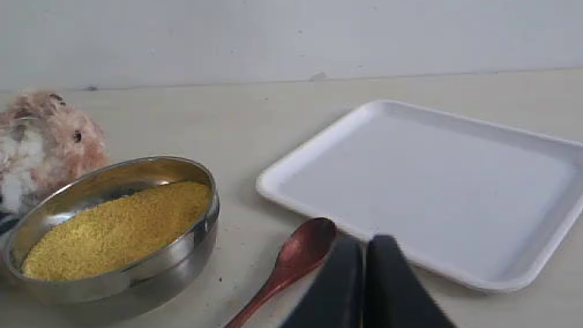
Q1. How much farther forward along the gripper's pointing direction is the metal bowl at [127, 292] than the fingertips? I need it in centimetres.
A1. 20 cm.

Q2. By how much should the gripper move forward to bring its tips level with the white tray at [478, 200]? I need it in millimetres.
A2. 305 mm.

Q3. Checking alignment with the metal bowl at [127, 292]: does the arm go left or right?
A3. Left.

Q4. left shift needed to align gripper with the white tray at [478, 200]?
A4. No.

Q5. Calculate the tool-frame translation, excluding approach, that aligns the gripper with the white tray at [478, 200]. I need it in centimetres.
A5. Right: 9 cm, then down: 14 cm.

